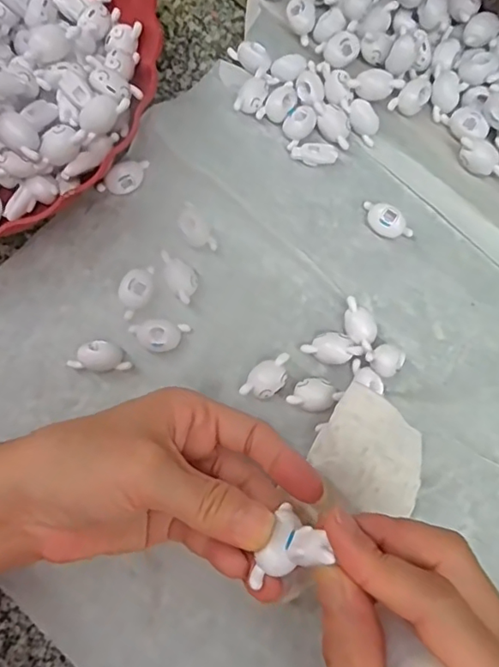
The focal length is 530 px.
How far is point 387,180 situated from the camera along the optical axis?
0.344m

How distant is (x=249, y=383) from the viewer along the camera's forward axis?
294 millimetres

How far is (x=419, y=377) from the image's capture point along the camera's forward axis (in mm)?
313

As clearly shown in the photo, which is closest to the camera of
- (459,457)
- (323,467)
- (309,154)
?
(323,467)

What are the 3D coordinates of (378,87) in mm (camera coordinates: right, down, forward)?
(81, -154, 328)

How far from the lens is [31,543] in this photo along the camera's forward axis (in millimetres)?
210

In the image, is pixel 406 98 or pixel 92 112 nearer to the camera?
pixel 92 112

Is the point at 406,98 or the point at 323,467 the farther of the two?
the point at 406,98

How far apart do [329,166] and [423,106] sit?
0.227 ft

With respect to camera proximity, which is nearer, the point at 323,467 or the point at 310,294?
the point at 323,467

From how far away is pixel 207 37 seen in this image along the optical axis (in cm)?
35.8

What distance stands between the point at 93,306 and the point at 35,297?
3.5cm

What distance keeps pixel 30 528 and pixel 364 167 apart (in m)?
0.281

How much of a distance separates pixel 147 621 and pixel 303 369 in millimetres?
158

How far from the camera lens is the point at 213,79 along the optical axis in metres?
0.350

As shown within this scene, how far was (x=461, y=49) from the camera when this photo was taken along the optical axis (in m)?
0.326

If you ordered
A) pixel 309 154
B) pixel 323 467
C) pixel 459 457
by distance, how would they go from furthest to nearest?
pixel 309 154 > pixel 459 457 > pixel 323 467

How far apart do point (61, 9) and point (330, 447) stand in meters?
0.306

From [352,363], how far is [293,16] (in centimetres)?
22.1

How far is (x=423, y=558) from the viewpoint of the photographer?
0.188 m

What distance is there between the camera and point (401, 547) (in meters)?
0.191

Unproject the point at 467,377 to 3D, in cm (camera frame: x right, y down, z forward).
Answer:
(13.0, 2.6, 31.4)

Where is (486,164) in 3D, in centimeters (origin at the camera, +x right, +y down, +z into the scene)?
(14.4, -10.3, 31.9)
